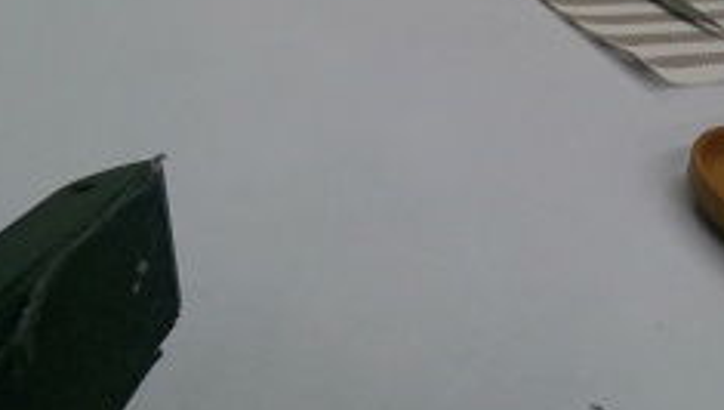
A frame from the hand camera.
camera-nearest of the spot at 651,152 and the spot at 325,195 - The spot at 325,195.
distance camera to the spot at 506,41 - 298 mm.
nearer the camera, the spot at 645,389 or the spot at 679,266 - The spot at 645,389.
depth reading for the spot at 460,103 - 251 mm.
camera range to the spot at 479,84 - 264 mm.
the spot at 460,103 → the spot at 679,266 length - 100 mm.
